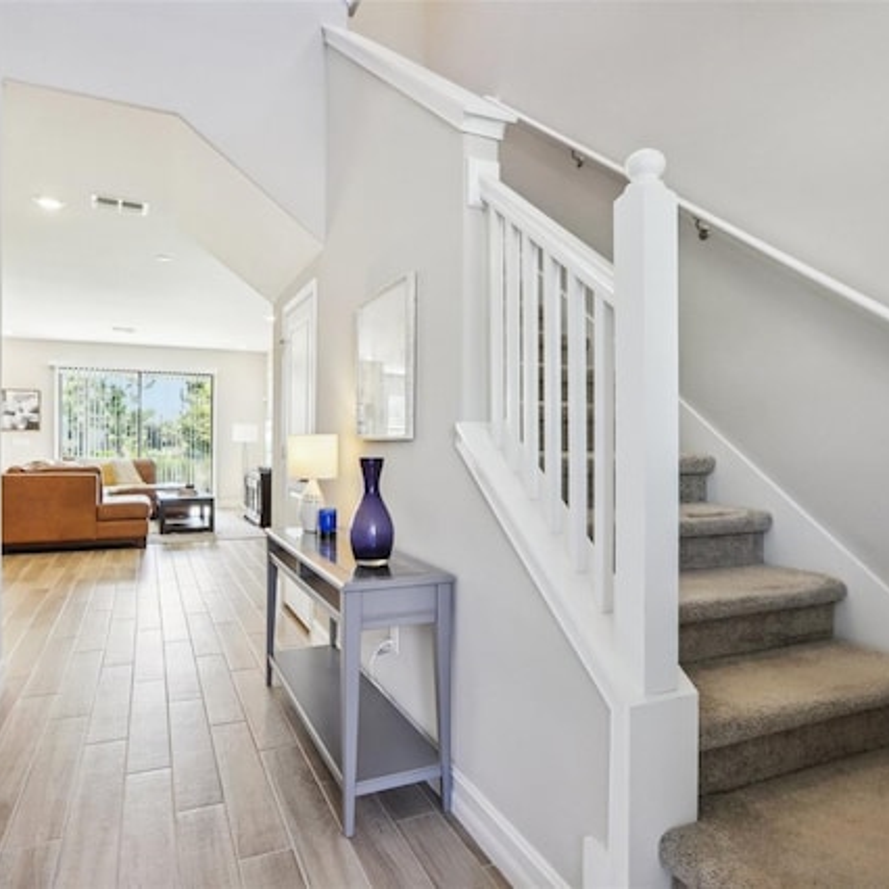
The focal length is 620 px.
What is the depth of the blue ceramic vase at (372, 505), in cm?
207.8
